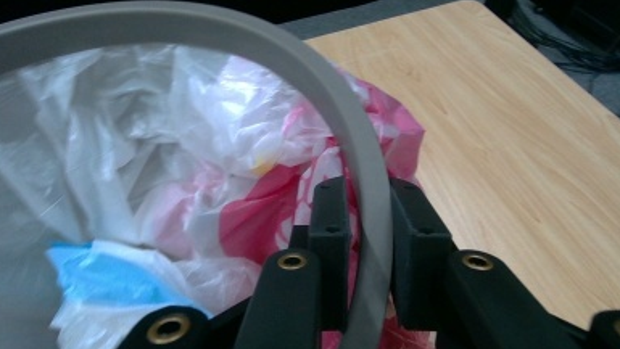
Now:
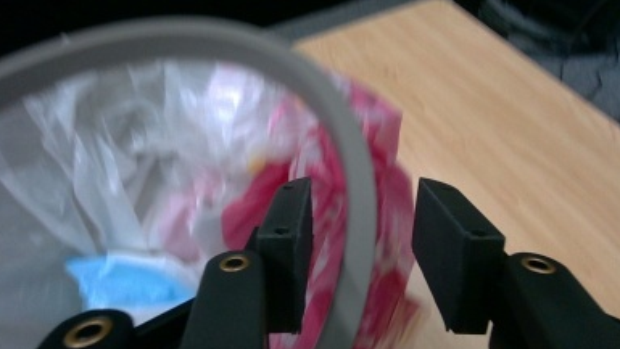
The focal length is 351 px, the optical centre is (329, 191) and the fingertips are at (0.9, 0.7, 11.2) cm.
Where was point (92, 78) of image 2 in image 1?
[95, 51]
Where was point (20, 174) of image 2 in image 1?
[8, 147]
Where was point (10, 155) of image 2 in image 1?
[0, 125]
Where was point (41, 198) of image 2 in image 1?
[28, 176]
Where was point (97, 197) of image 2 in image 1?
[89, 180]
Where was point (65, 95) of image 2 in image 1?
[64, 66]
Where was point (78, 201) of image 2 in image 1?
[68, 184]
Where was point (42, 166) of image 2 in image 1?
[33, 141]
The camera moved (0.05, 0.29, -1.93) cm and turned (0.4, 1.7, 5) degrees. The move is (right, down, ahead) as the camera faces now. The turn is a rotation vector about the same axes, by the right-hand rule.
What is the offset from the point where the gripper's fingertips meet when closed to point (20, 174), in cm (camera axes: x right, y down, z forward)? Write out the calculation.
Match in image 1: (8, 147)
Lens distortion: small
Without the rotation = (8, 147) rotated by (-0.4, -1.7, -5) degrees = (-14, 178)
Parallax in x = -14 − 20 = -34 px
Pixels from centre = -14 − 329 = -343 px
Depth = (focal length × move right − pixels from centre × move ahead) ÷ parallax = (351 × 0.05 − (-343) × (-1.93)) ÷ (-34) = (17.55 − 661.99) ÷ (-34) = -644.44 ÷ (-34) = 19.0 cm
Right of the camera ≈ -16.9 cm
Down from the camera ≈ -0.9 cm
From the fingertips = (right, down, depth) − fingertips = (-16.9, -0.9, 19.0) − (0.9, 0.7, 11.2) = (-17.8, -1.6, 7.8) cm
Is that point where the fingertips would close? no
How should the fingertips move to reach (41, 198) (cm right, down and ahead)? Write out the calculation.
Match in image 1: (28, 176)
Lens distortion: small
Without the rotation = (28, 176) rotated by (-0.4, -1.7, -5) degrees = (9, 206)
Parallax in x = 9 − 41 = -32 px
Pixels from centre = 9 − 329 = -320 px
Depth = (focal length × move right − pixels from centre × move ahead) ÷ parallax = (351 × 0.05 − (-320) × (-1.93)) ÷ (-32) = (17.55 − 617.6) ÷ (-32) = -600.05 ÷ (-32) = 18.8 cm
Right of the camera ≈ -15.6 cm
Down from the camera ≈ 0.4 cm
From the fingertips = (right, down, depth) − fingertips = (-15.6, 0.4, 18.8) − (0.9, 0.7, 11.2) = (-16.5, -0.3, 7.6) cm
Is that point where the fingertips would close? no
